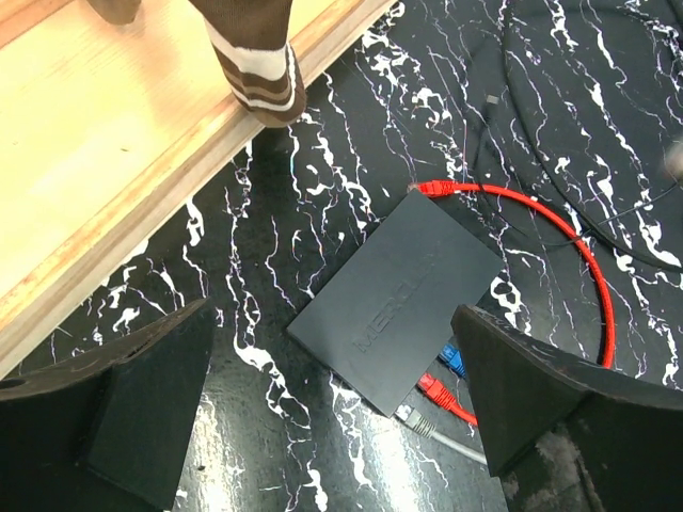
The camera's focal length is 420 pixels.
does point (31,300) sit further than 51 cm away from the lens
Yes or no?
no
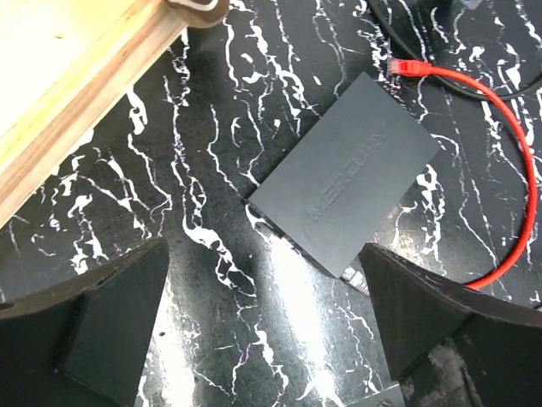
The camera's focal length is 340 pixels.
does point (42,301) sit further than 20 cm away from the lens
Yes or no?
no
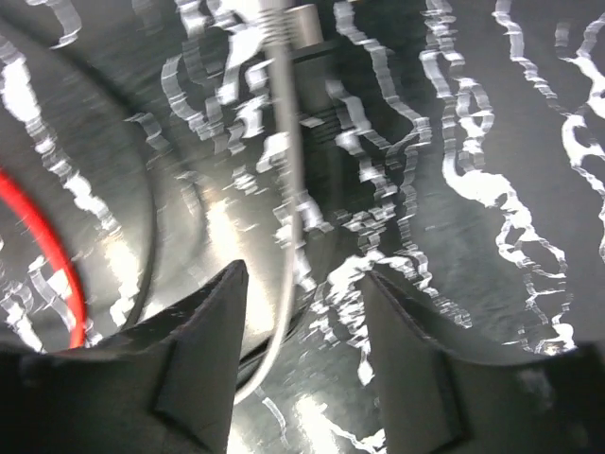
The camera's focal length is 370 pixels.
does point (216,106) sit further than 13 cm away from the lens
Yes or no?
yes
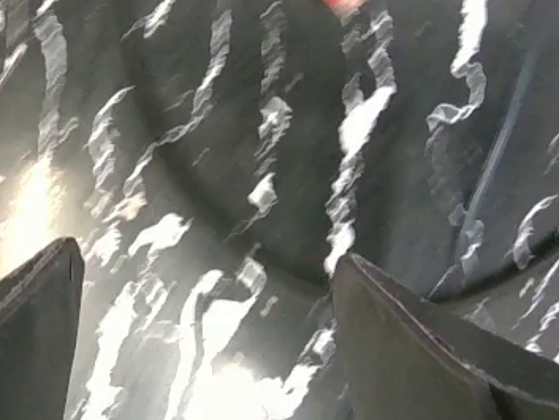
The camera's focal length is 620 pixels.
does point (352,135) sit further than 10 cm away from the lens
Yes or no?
yes
